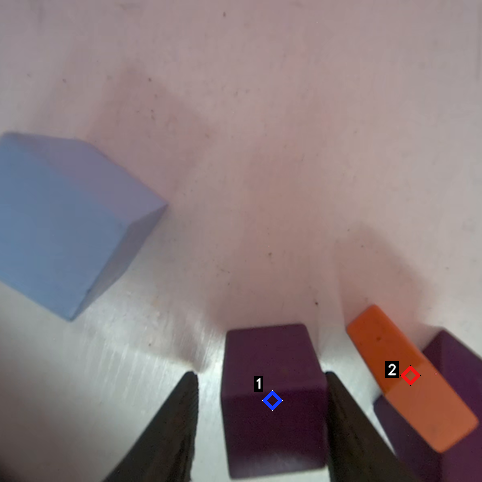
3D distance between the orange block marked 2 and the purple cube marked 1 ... 38 mm
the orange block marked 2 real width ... 15 mm
